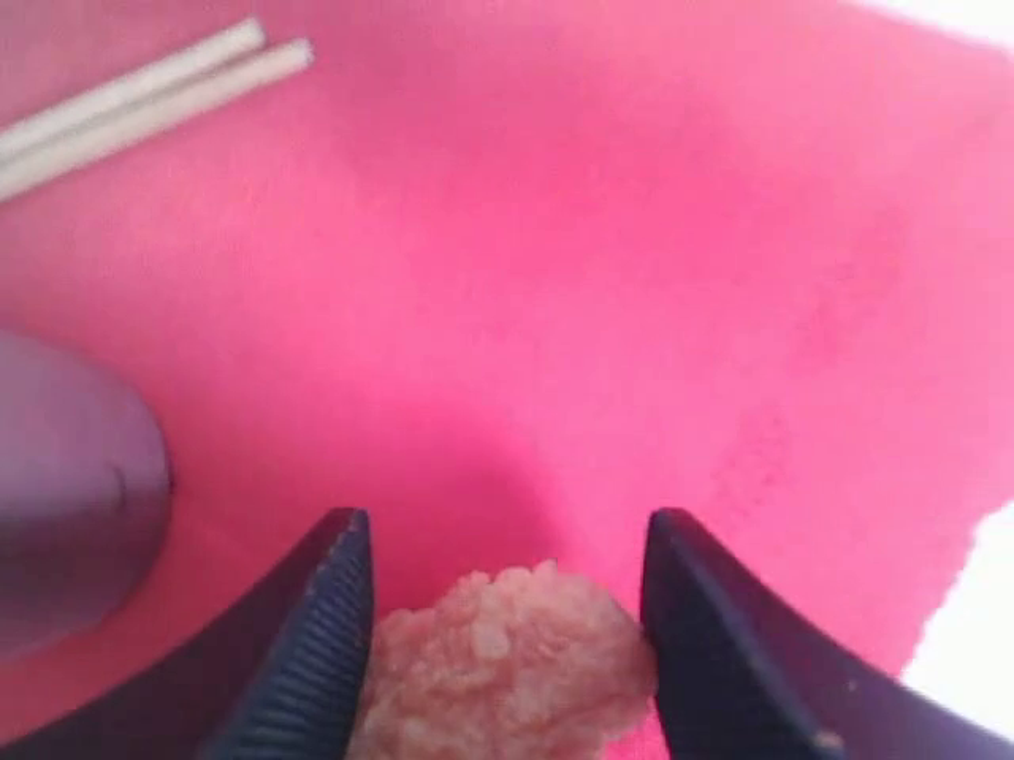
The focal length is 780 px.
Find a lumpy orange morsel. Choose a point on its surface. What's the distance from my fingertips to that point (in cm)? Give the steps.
Where the fingertips would meet: pixel (514, 568), depth ≈ 12.0 cm
Lumpy orange morsel: pixel (526, 665), depth ≈ 10.5 cm
Forward = object depth - fingertip depth = 10.5 - 12.0 = -1.5 cm
Right of the fingertips ≈ 0.1 cm
Down from the fingertips ≈ 0.9 cm
Total distance = √(forward² + right² + down²) = √((-1.5)² + 0.1² + 0.9²) = 1.8 cm
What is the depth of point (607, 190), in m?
0.147
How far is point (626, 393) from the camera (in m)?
0.144
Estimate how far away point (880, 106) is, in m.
0.143
